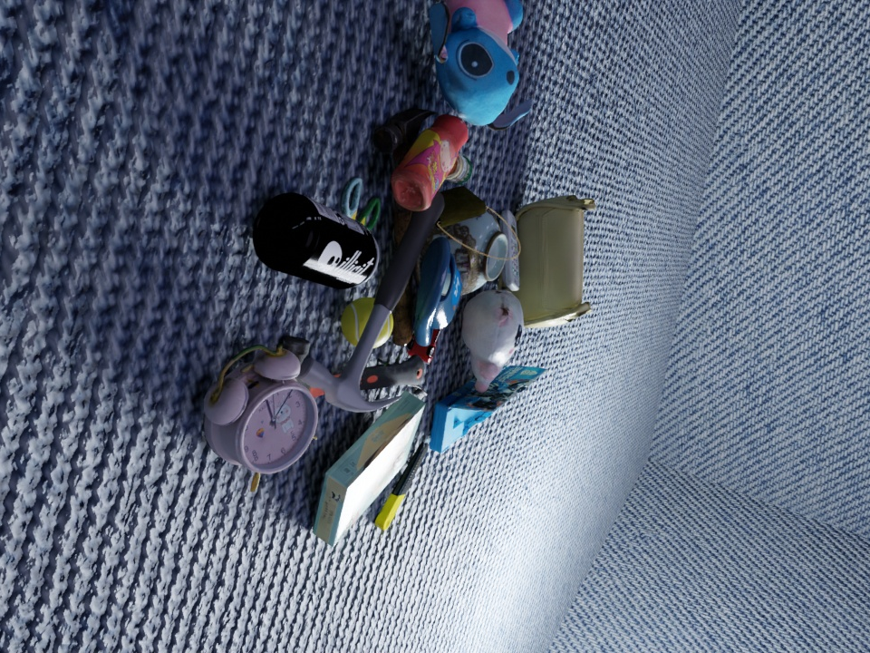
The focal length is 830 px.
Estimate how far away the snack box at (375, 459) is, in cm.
116.2
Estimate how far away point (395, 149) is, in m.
1.089
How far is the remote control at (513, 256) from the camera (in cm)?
139.8
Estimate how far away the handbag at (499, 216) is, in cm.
109.7
